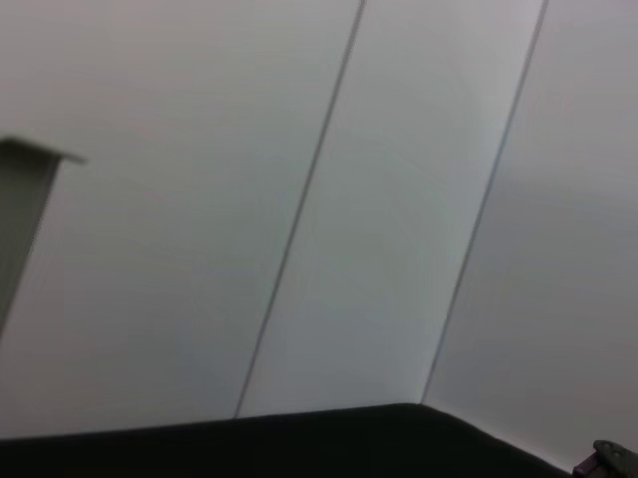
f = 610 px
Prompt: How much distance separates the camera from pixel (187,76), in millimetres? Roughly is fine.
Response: approximately 469 mm

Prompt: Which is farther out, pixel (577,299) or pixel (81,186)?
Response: pixel (577,299)

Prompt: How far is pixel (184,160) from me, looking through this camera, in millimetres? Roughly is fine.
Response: approximately 482 mm

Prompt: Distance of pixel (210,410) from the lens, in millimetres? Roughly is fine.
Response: approximately 555 mm

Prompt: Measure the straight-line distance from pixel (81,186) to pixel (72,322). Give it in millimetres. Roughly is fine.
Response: approximately 99 mm

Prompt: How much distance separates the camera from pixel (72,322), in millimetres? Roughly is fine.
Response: approximately 442 mm

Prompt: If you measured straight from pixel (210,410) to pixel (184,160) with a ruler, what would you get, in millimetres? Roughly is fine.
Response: approximately 231 mm

